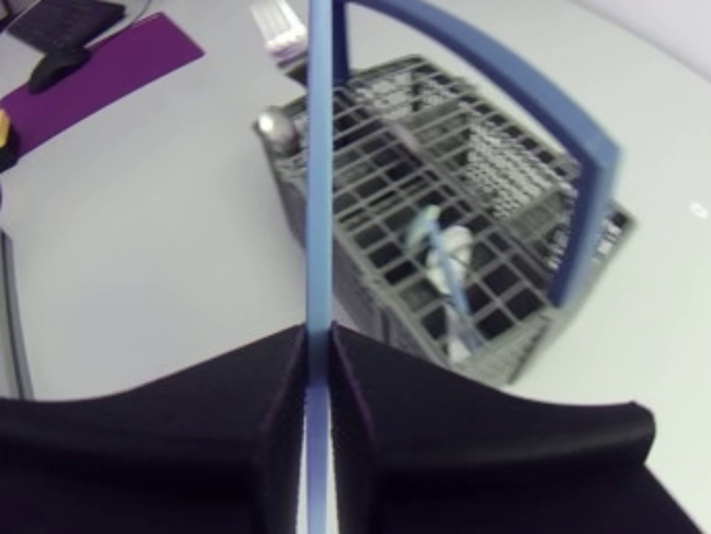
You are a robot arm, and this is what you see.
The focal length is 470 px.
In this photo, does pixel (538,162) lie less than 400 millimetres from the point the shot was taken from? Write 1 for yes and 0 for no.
1
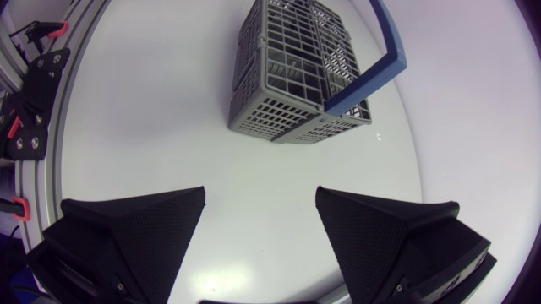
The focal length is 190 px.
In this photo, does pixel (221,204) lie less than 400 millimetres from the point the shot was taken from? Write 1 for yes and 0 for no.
1
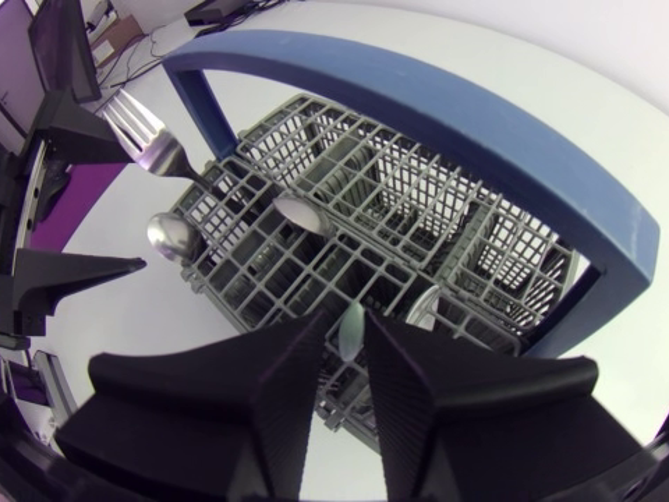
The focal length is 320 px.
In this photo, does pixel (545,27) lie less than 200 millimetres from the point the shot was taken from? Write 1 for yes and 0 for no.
0
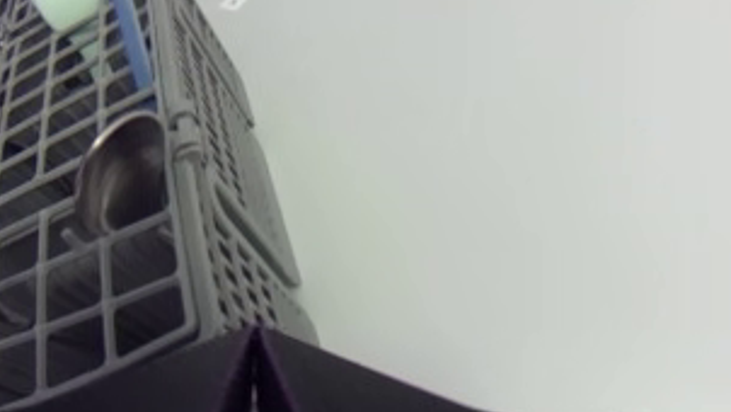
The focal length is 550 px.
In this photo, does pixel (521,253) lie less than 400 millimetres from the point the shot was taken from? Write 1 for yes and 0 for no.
1
